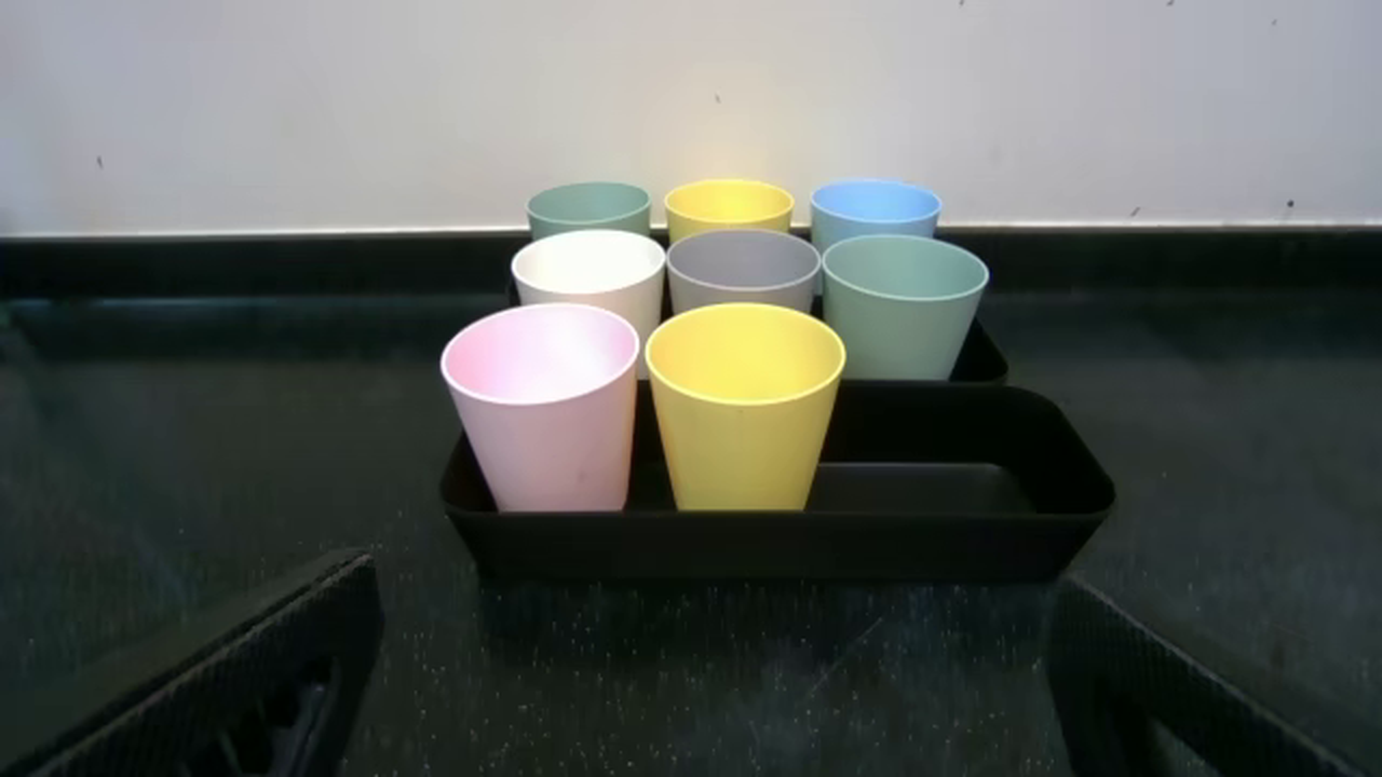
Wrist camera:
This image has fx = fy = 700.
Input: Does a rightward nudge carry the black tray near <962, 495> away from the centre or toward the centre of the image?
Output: away from the centre
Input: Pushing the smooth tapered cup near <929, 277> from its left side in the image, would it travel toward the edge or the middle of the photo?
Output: the edge
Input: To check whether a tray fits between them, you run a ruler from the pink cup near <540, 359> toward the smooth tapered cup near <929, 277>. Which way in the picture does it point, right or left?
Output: right
